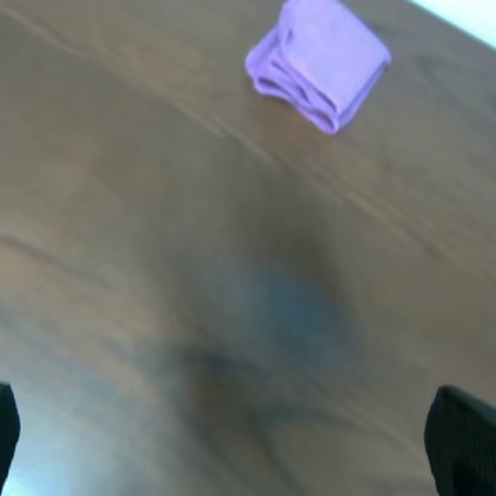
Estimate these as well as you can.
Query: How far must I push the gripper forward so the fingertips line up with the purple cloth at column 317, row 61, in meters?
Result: 0.402 m ahead.
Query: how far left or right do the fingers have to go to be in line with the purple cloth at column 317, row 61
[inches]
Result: Should be 3.8 in to the right.
